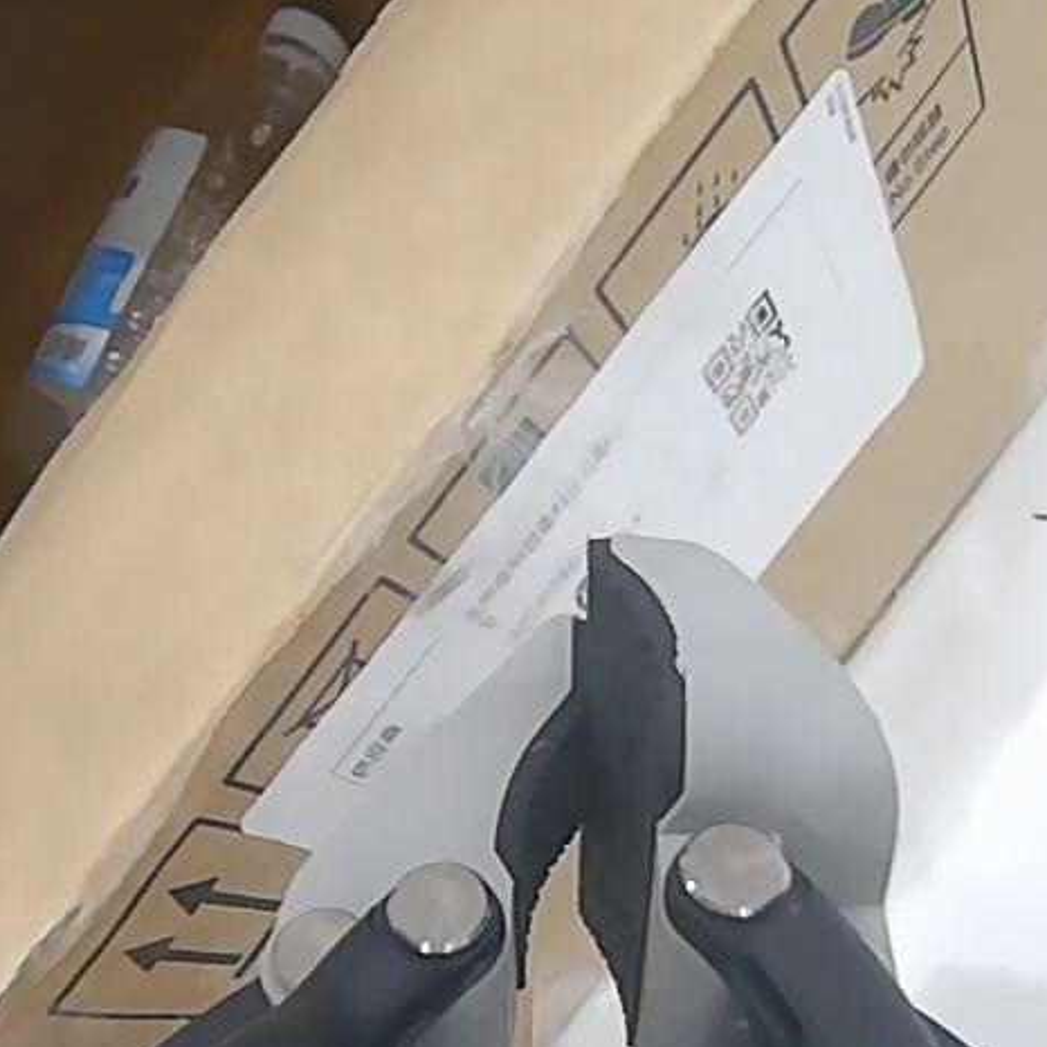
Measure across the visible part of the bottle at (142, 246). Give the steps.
Physical span ≈ 16.8 cm
Opposite edges: (12, 425), (313, 13)
Apparent span = √((313 − 12)² + (425 − 13)²) = 510 px
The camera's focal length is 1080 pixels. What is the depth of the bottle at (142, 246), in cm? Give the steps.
Distance from the camera = focal length × physical span ÷ apparent span = 1080 × 16.8 ÷ 510 = 35.6 cm
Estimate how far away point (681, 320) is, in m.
0.145
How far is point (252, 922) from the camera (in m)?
0.151
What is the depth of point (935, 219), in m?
0.176
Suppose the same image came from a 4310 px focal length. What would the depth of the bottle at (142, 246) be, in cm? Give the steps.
Distance from the camera = focal length × physical span ÷ apparent span = 4310 × 16.8 ÷ 510 = 142.0 cm
